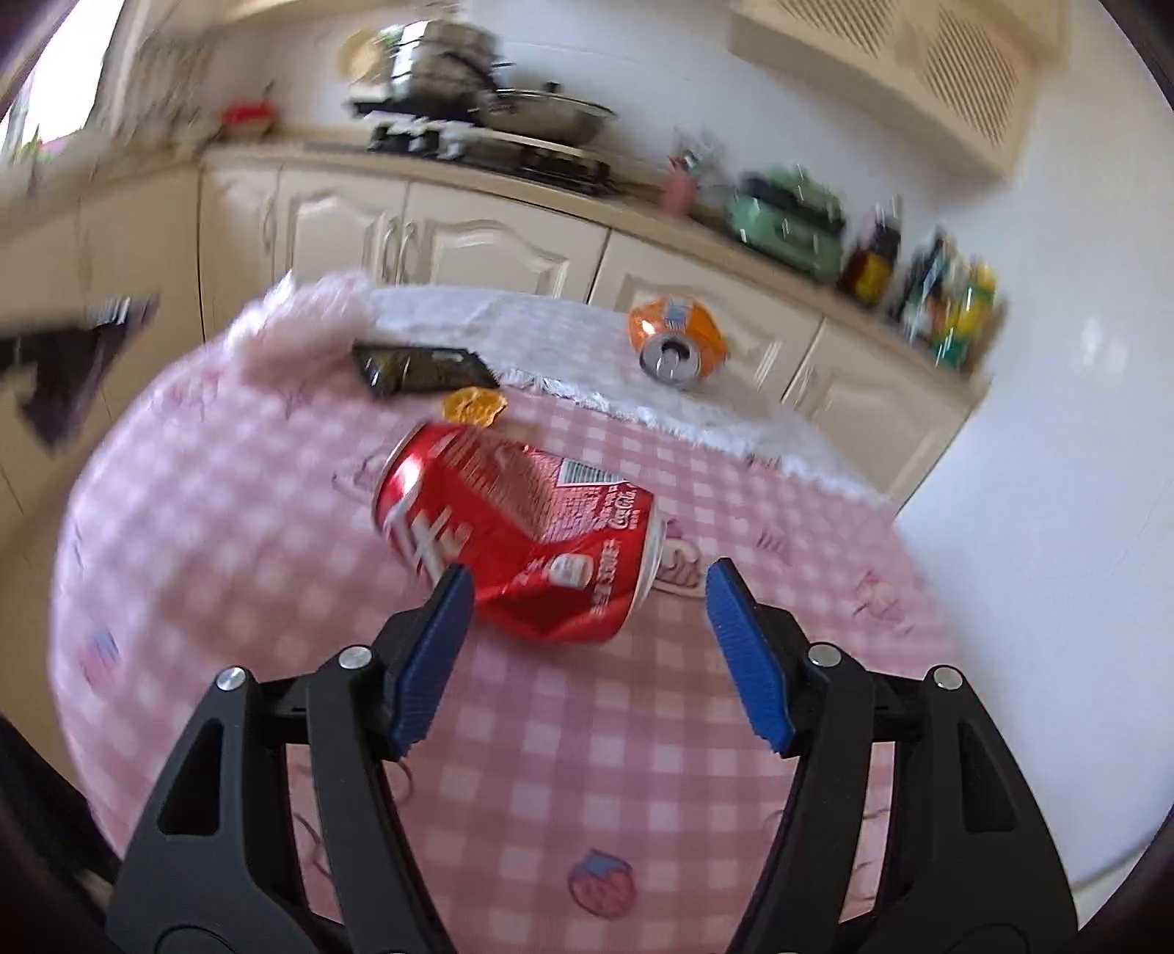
[request] Does the crushed red can seen at <560, 541> have a width smaller than 14 centimetres?
A: Yes
B: No
[reply] A: Yes
[request] The orange can seen at <679, 343> doesn't move. Which direction in the frame, up or down, does the crushed red can seen at <560, 541> have to travel to reach it?
A: down
B: up
[reply] B: up
[request] With respect to the camera, is the orange can seen at <679, 343> moved farther or closer when it's brought to the crushed red can seen at <560, 541>?
A: farther
B: closer
[reply] B: closer
